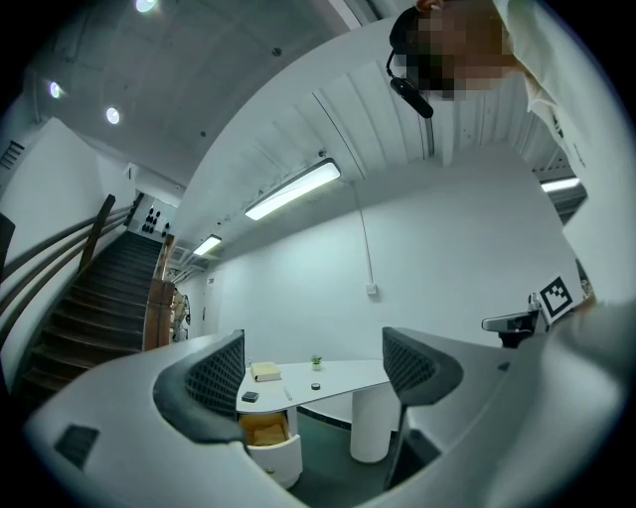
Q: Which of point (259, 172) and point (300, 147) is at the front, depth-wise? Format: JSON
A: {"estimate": "point (300, 147)"}
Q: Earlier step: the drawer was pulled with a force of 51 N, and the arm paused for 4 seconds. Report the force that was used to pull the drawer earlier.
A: The drawer was pulled with a force of 51 N.
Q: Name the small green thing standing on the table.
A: A small plant
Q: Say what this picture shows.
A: A wide-angle view past a gripper's black-padded jaws shows a white room with a table, an open drawer and a staircase, with a person close by at the upper right.
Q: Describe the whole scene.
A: The room has white walls, a dark green floor and bright ceiling lights, with a dark staircase on the left. A white table with a few small items on it stands near the middle, with an open drawer below it. A person wearing a headset leans in at the upper right, and a gripper's jaws fill the foreground.
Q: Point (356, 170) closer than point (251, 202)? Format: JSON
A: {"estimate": true}
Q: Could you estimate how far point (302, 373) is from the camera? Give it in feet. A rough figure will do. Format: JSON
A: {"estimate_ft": 3}
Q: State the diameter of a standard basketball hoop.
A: A standard basketball hoop is about 46 cm (18 inches) in diameter.
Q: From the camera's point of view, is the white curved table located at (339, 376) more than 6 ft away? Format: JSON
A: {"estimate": false}
